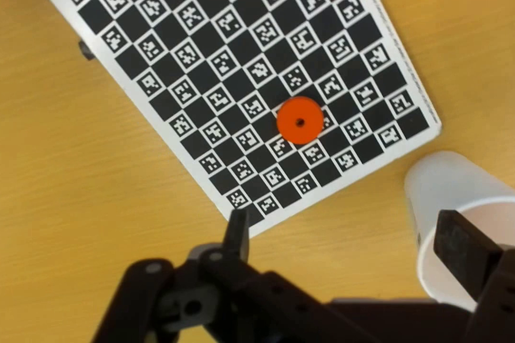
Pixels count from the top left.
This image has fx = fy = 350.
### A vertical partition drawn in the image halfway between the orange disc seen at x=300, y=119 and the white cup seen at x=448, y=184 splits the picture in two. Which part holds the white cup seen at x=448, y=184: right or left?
right

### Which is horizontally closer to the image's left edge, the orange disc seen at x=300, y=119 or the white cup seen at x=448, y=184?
the orange disc

